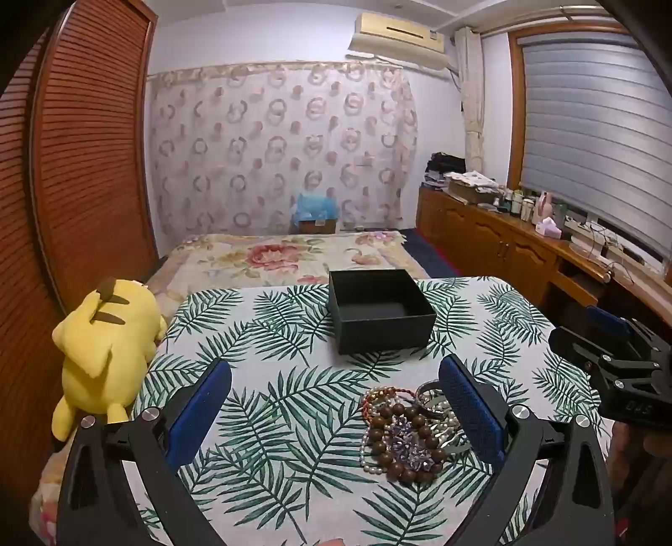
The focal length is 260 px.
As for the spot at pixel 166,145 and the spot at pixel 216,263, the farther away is the spot at pixel 166,145.
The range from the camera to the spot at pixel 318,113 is 176 centimeters.
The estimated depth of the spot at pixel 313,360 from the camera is 32 centimeters.
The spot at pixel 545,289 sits 105 centimeters from the camera.
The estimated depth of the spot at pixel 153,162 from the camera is 159 centimeters.
